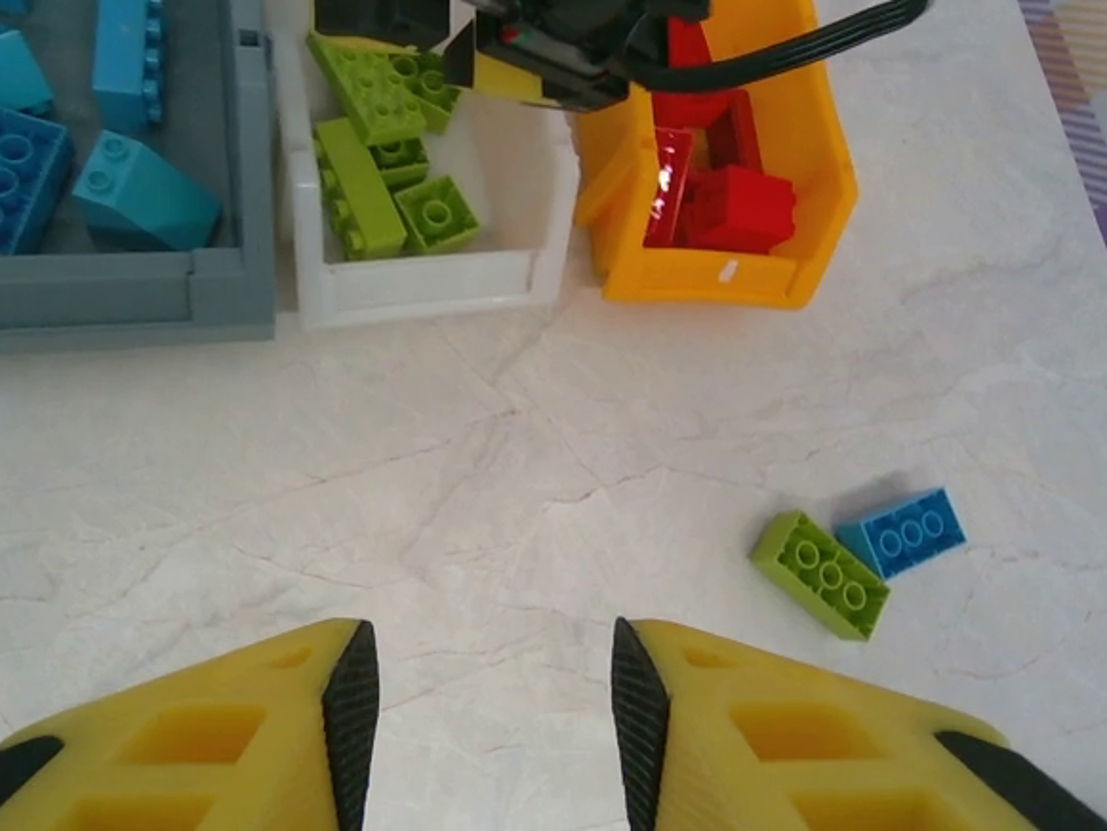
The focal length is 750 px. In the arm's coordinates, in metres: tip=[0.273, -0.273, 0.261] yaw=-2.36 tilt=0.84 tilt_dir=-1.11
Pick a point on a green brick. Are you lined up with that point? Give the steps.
Green brick: pixel (820, 572)
Spot straight below the gripper: (300, 643)
Gap right in the image ≈ 0.242 m
Gap up in the image ≈ 0.030 m
Image right, in the arm's axes = (cos(yaw), sin(yaw)) = (cos(-2.36), sin(-2.36)) = (-0.710, -0.704)
Image up, in the arm's axes = (-sin(yaw), cos(yaw)) = (0.704, -0.710)
Move = gap right × image right + gap up × image up = 0.242 × (-0.710, -0.704) + 0.030 × (0.704, -0.710) = (-0.151, -0.192) m
New position = tip + move = (0.273, -0.273) + (-0.151, -0.192) = (0.122, -0.465) m
Distance to move = √((-0.151)² + (-0.192)²) = 0.244 m
Lined up (within 0.02 m)? 0.244 ≥ 0.02, so no
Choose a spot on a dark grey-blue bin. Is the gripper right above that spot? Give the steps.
Dark grey-blue bin: pixel (80, 288)
Spot straight below the gripper: (300, 643)
Gap right in the image ≈ -0.092 m
Gap up in the image ≈ 0.121 m
Image right, in the arm's axes = (cos(yaw), sin(yaw)) = (cos(-2.36), sin(-2.36)) = (-0.710, -0.704)
Image up, in the arm's axes = (-sin(yaw), cos(yaw)) = (0.704, -0.710)
Move = gap right × image right + gap up × image up = -0.092 × (-0.710, -0.704) + 0.121 × (0.704, -0.710) = (0.151, -0.021) m
New position = tip + move = (0.273, -0.273) + (0.151, -0.021) = (0.424, -0.294) m
Distance to move = √(0.151² + (-0.021)²) = 0.152 m
Lined up (within 0.02 m)? 0.152 ≥ 0.02, so no
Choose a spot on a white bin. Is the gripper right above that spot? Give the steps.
White bin: pixel (427, 288)
Spot straight below the gripper: (300, 643)
Gap right in the image ≈ 0.040 m
Gap up in the image ≈ 0.147 m
Image right, in the arm's axes = (cos(yaw), sin(yaw)) = (cos(-2.36), sin(-2.36)) = (-0.710, -0.704)
Image up, in the arm's axes = (-sin(yaw), cos(yaw)) = (0.704, -0.710)
Move = gap right × image right + gap up × image up = 0.040 × (-0.710, -0.704) + 0.147 × (0.704, -0.710) = (0.075, -0.133) m
New position = tip + move = (0.273, -0.273) + (0.075, -0.133) = (0.348, -0.406) m
Distance to move = √(0.075² + (-0.133)²) = 0.153 m
Lined up (within 0.02 m)? 0.153 ≥ 0.02, so no
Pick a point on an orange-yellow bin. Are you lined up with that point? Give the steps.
Orange-yellow bin: pixel (711, 269)
Spot straight below the gripper: (300, 643)
Gap right in the image ≈ 0.182 m
Gap up in the image ≈ 0.174 m
Image right, in the arm's axes = (cos(yaw), sin(yaw)) = (cos(-2.36), sin(-2.36)) = (-0.710, -0.704)
Image up, in the arm's axes = (-sin(yaw), cos(yaw)) = (0.704, -0.710)
Move = gap right × image right + gap up × image up = 0.182 × (-0.710, -0.704) + 0.174 × (0.704, -0.710) = (-0.007, -0.252) m
New position = tip + move = (0.273, -0.273) + (-0.007, -0.252) = (0.266, -0.525) m
Distance to move = √((-0.007)² + (-0.252)²) = 0.252 m
Lined up (within 0.02 m)? 0.252 ≥ 0.02, so no
